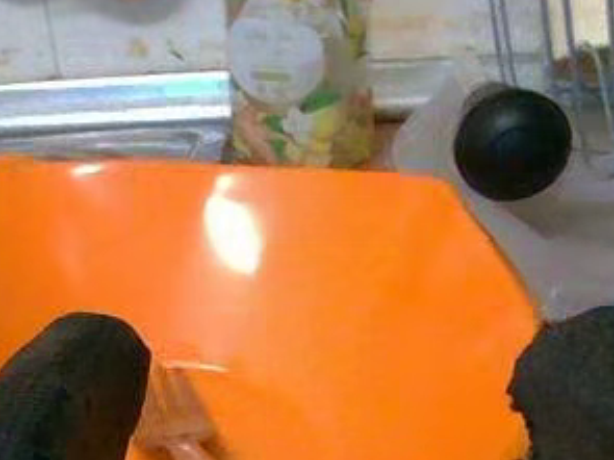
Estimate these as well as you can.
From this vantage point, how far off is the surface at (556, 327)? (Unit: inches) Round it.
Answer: 4in
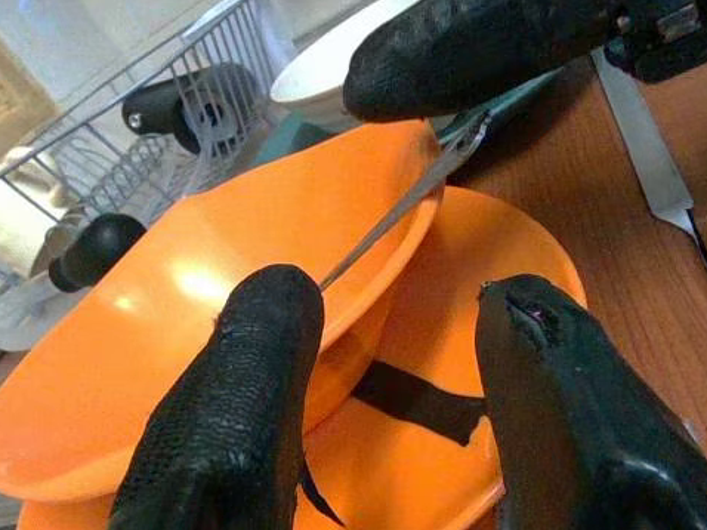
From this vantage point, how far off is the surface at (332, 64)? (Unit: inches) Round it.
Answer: 17in
